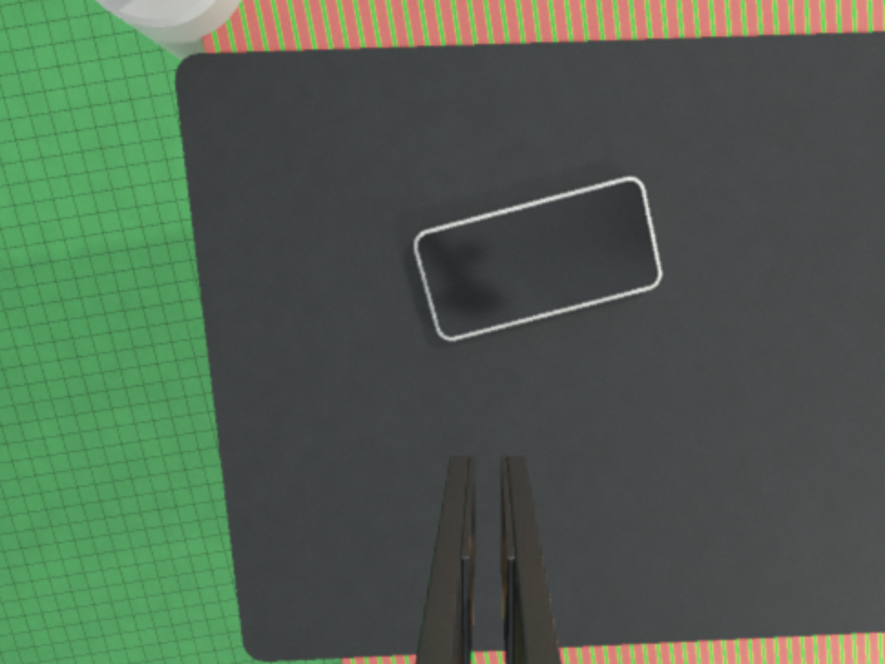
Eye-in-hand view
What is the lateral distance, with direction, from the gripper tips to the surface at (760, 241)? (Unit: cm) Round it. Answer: Right: 17 centimetres
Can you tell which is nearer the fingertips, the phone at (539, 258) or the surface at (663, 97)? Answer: The phone at (539, 258)
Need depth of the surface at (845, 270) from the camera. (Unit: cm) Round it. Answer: About 33 centimetres
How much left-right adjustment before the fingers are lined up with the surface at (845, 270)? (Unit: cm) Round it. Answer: Right: 23 centimetres
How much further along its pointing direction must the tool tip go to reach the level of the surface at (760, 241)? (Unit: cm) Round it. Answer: About 23 centimetres
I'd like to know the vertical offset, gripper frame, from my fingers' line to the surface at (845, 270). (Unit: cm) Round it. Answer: Up: 3 centimetres
